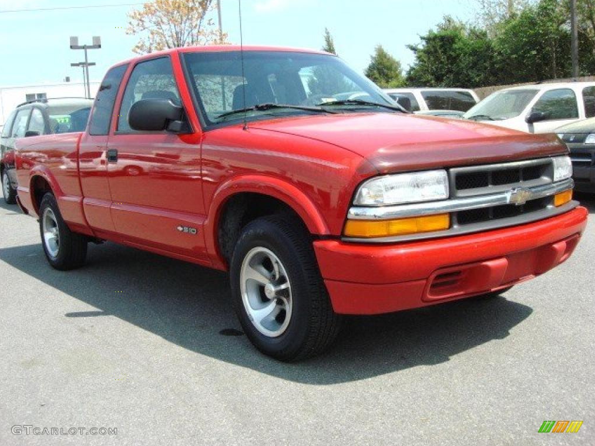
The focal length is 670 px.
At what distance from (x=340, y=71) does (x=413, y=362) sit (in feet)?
7.66

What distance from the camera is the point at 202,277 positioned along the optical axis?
19.3ft

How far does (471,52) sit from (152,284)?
84.0ft

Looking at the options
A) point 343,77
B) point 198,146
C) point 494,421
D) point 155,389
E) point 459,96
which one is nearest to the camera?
point 494,421

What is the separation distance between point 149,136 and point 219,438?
7.90 feet

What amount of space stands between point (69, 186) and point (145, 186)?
59.4 inches

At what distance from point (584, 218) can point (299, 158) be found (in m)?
1.82

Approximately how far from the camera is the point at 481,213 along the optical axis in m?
3.45

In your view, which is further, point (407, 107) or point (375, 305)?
point (407, 107)

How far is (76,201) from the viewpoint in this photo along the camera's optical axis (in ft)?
18.9

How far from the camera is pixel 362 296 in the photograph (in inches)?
128

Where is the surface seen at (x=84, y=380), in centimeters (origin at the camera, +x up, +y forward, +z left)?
(-86, 366, 116)

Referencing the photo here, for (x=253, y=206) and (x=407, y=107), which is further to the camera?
(x=407, y=107)

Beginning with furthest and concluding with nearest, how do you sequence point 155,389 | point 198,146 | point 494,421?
point 198,146
point 155,389
point 494,421

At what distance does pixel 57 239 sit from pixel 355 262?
4.10 m

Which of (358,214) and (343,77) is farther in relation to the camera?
(343,77)

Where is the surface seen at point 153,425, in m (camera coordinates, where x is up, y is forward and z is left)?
(-0.93, 3.09, 0.66)

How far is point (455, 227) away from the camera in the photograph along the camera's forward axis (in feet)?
10.8

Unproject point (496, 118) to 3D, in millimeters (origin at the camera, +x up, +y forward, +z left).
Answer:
(1637, 10574, -3117)

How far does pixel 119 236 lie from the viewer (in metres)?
5.25

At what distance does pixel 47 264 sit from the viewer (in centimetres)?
675

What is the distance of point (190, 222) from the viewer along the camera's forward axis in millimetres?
4282

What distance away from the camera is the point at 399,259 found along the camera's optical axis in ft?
10.3
